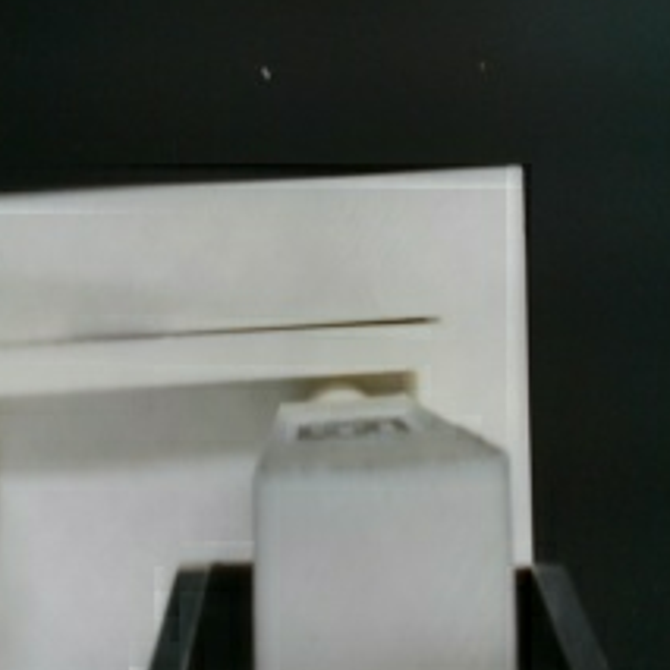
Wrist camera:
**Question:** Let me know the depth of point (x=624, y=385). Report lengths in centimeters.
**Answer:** 14.9

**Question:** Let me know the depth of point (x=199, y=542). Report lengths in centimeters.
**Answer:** 15.2

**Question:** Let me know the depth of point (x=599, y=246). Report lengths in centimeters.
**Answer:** 14.8

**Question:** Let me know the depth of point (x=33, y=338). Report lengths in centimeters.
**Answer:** 12.4

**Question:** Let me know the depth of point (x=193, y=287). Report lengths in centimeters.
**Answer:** 12.3

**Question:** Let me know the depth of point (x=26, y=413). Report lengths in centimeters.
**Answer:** 15.2

